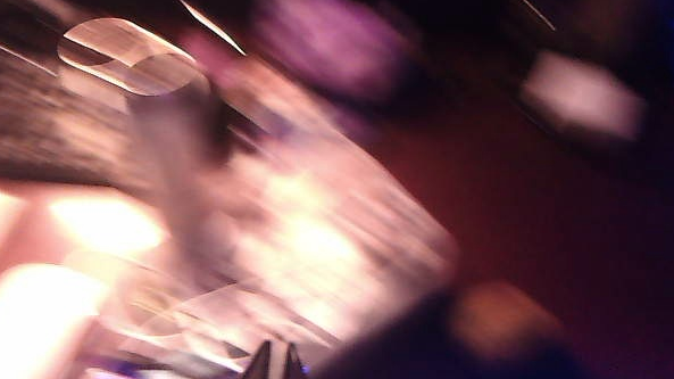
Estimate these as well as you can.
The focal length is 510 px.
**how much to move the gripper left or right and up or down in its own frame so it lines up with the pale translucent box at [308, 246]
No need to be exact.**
left: 1cm, down: 18cm

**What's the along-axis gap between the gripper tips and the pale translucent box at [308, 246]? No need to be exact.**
24cm

